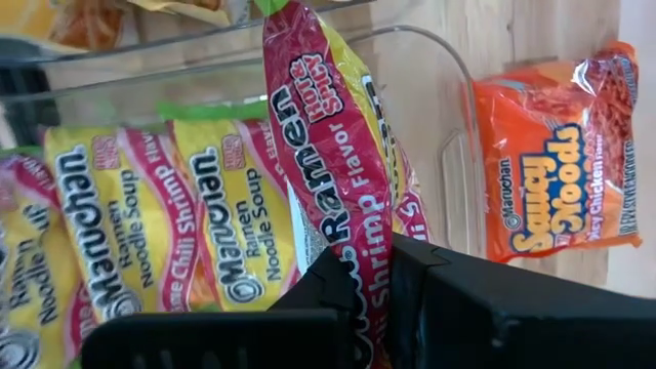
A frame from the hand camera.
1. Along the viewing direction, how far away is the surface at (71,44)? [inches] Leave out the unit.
6.9
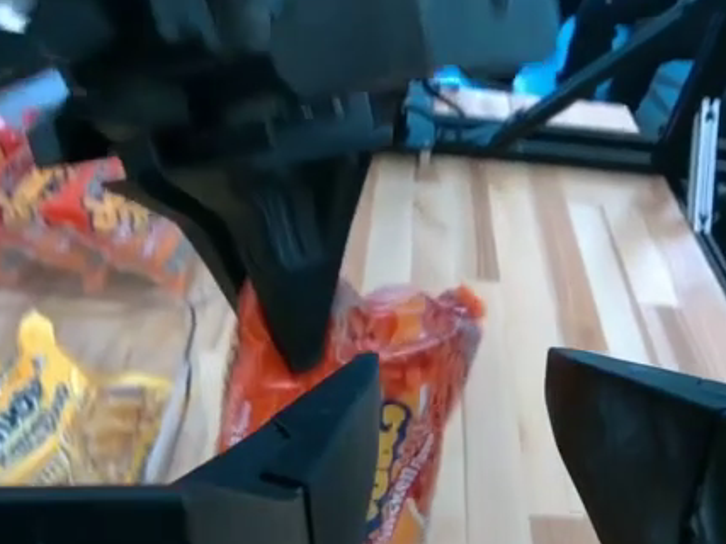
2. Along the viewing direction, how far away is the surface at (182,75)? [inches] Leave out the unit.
5.4
